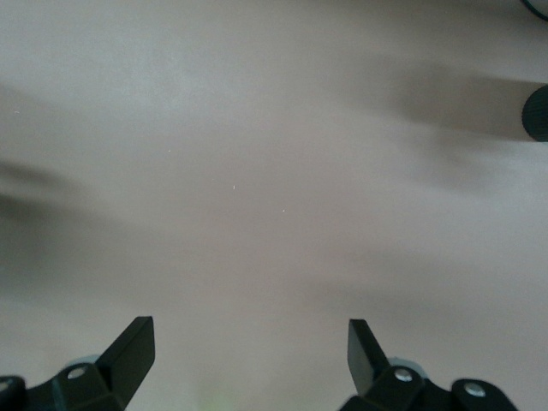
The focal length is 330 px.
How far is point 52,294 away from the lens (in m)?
0.637

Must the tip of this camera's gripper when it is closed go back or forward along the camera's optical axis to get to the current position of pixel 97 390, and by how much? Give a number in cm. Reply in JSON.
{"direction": "back", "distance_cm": 6.0}

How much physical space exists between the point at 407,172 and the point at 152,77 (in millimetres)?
472

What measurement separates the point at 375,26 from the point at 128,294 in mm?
654

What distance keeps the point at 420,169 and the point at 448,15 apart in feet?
0.834

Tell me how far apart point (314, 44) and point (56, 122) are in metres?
0.473

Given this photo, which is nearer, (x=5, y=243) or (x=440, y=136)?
(x=440, y=136)

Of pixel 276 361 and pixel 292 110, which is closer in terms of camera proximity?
pixel 292 110

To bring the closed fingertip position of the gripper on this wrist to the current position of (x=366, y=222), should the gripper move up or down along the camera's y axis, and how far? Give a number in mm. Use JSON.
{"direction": "up", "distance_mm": 32}

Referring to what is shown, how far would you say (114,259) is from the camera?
62.3cm

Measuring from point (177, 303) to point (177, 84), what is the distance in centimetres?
40.2

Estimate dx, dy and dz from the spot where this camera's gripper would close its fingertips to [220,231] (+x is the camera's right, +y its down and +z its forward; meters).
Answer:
(-0.091, -0.014, 0.444)

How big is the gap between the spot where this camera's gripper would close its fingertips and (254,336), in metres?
0.513

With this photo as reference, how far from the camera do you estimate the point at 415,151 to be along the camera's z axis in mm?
575

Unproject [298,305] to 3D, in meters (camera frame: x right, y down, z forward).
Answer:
(0.042, 0.186, 0.626)

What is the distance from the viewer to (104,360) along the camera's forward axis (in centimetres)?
11.4

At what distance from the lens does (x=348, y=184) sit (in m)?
0.588

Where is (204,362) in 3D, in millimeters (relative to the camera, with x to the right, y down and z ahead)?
(-142, 308, 652)

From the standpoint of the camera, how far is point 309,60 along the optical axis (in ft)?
1.827

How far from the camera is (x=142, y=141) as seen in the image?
58.6 centimetres

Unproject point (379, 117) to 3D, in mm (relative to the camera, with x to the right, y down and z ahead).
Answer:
(178, -153, 568)

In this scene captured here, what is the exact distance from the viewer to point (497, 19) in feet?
1.765

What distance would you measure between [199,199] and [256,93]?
0.212 meters

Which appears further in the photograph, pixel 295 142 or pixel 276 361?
pixel 276 361

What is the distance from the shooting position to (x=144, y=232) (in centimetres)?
61.2
